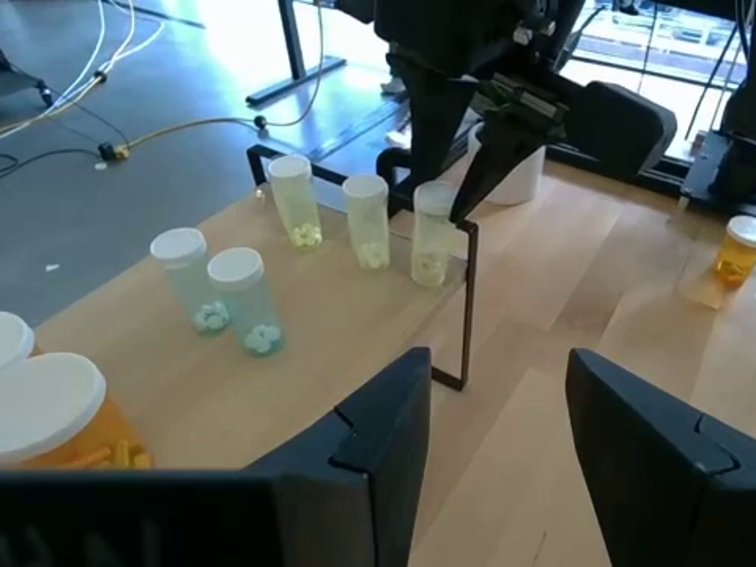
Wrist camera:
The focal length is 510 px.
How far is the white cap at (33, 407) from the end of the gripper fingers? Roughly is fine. About 0.19 meters from the white cap at (33, 407).
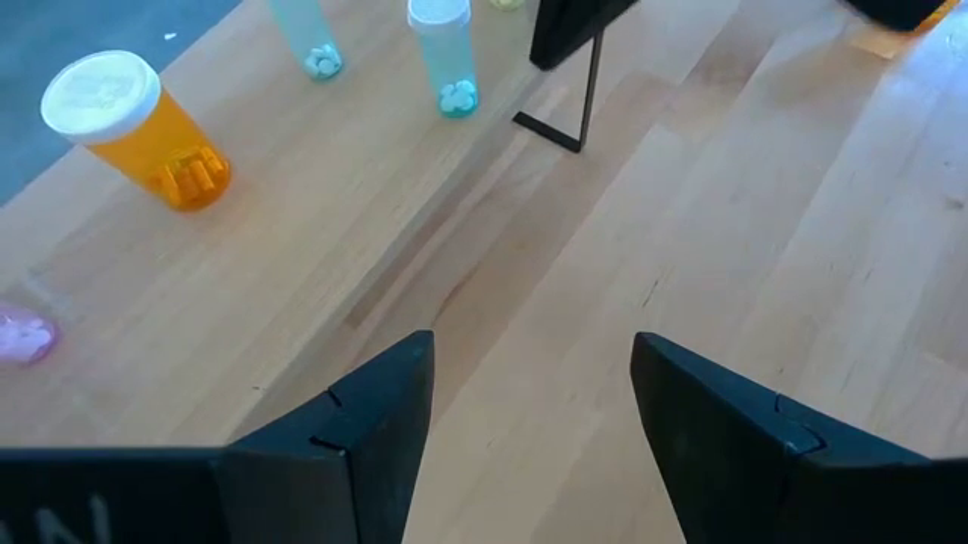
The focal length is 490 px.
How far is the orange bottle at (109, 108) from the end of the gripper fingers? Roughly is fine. About 0.21 meters from the orange bottle at (109, 108).
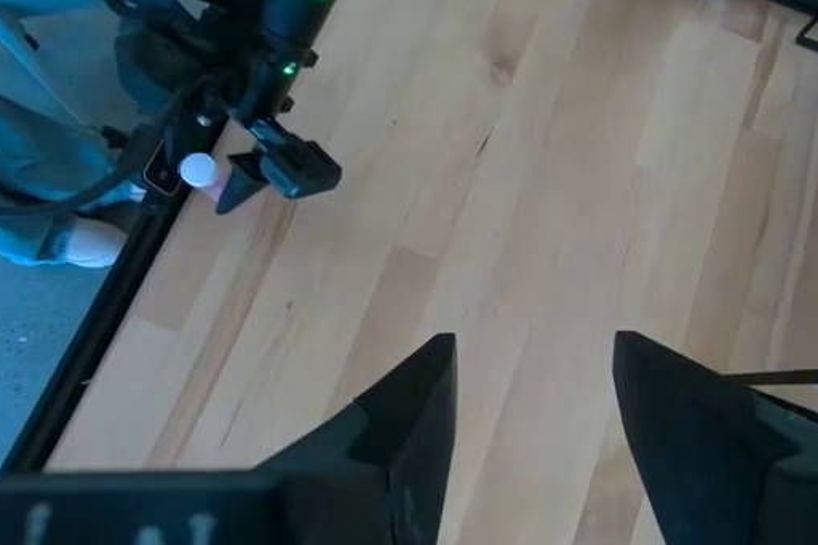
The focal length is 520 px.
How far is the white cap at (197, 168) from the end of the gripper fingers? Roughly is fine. About 0.40 meters from the white cap at (197, 168).
